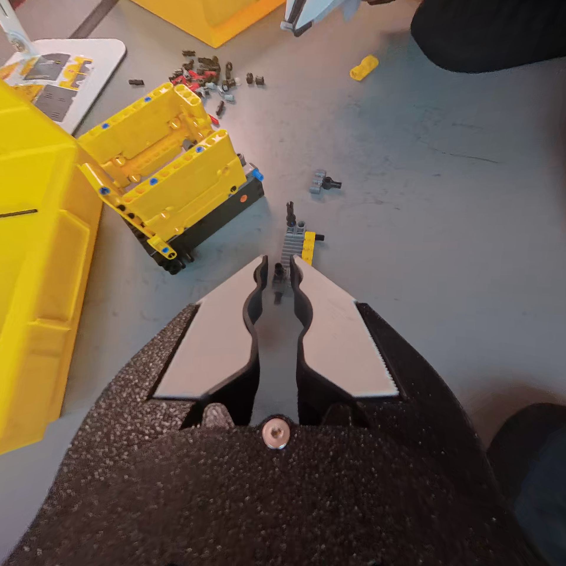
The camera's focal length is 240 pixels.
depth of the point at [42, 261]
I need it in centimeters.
I'd estimate 14.6 cm.
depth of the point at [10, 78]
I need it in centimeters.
I'd estimate 28.8 cm.
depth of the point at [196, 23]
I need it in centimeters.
I'd estimate 28.1 cm.
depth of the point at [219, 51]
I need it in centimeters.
I'd estimate 29.2 cm.
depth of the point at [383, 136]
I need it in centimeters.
I'd estimate 22.3 cm.
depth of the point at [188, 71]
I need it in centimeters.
I'd estimate 27.9 cm.
